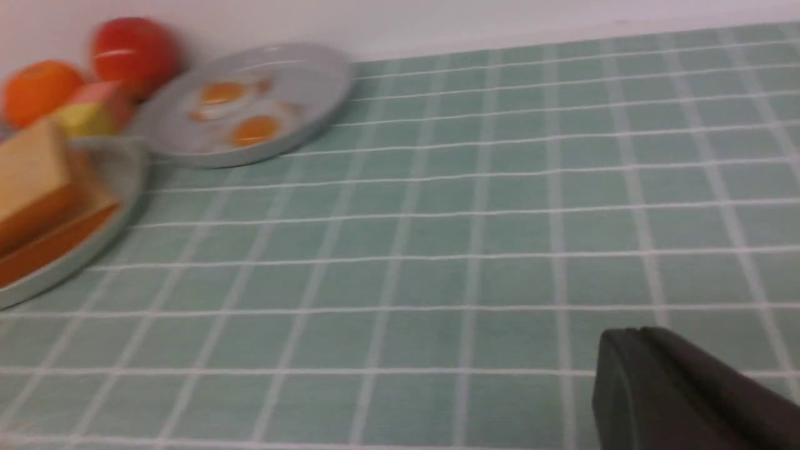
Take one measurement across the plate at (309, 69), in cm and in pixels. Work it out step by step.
Actual size ≈ 19.2 cm
Edge pixels: (144, 137), (352, 76)
Apparent size = √((352 − 144)² + (137 − 76)²) = 217 px
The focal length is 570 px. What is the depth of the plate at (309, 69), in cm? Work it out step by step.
Distance = focal length × actual size ÷ apparent size = 570 × 19.2 ÷ 217 = 50.4 cm
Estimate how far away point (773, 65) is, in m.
0.437
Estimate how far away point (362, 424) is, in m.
0.271
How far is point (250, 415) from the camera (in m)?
0.284
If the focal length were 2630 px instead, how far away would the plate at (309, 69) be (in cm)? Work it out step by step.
Distance = focal length × actual size ÷ apparent size = 2630 × 19.2 ÷ 217 = 232.7 cm
